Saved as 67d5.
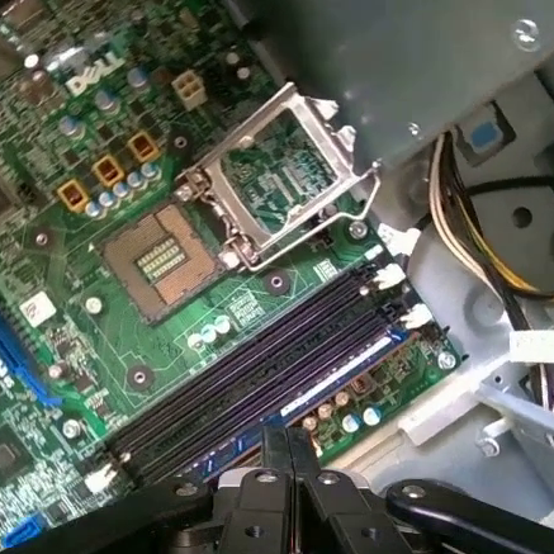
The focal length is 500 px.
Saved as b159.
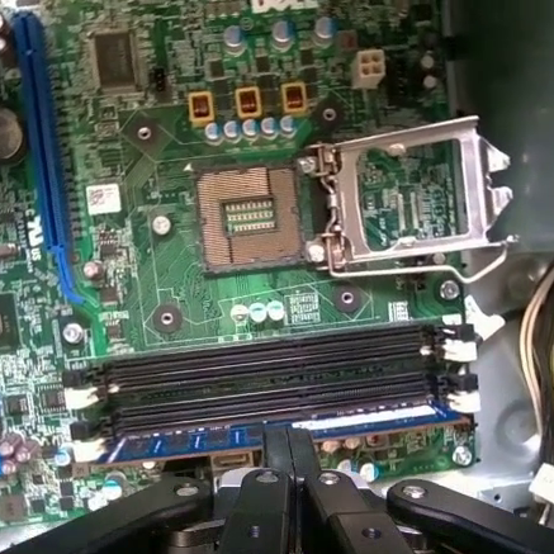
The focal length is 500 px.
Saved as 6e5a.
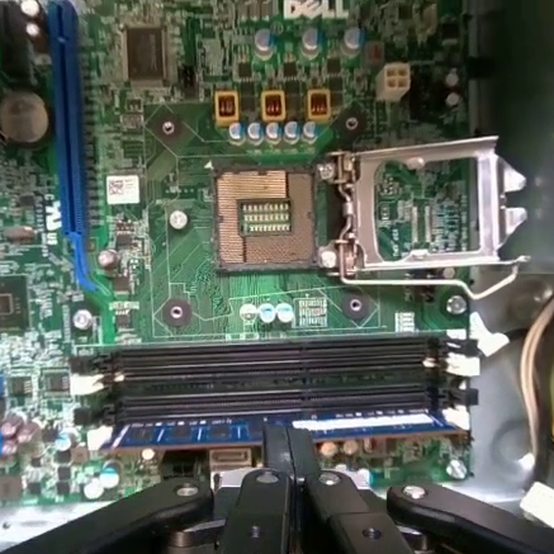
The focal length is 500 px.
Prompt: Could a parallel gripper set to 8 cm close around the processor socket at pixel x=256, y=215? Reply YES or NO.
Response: YES.

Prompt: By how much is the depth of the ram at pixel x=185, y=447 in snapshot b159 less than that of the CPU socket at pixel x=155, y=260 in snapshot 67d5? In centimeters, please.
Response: 3.1

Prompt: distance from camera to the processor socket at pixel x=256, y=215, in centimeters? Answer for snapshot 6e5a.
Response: 20.5

